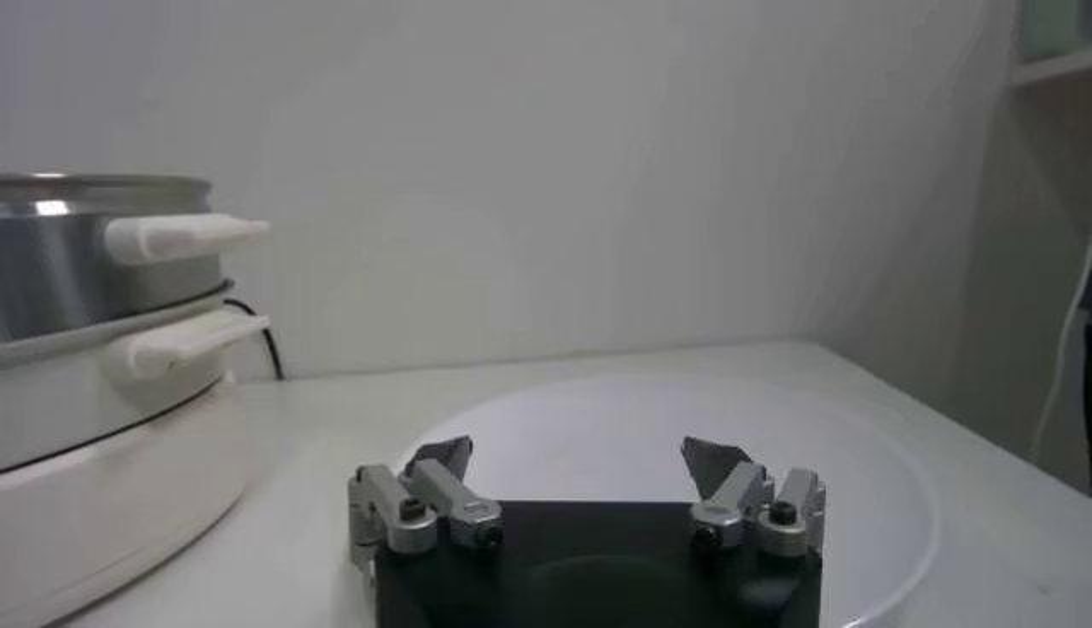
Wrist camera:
Does the white handle near (154, 238) stretch wider than 0.05 m? (Y/N)
N
How much distance separates the camera from the white handle near (154, 238) in m?
That's 0.291 m.
